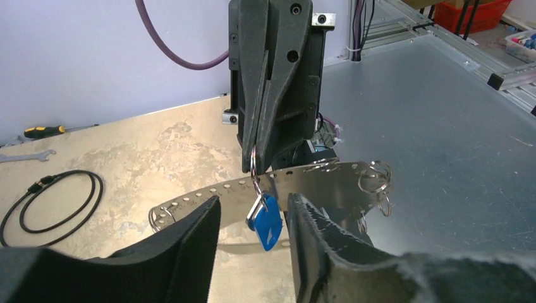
What's the distance between the gripper's fingertips and the bright blue plastic tag at (x=268, y=221)? Estimated at 0.6 in.
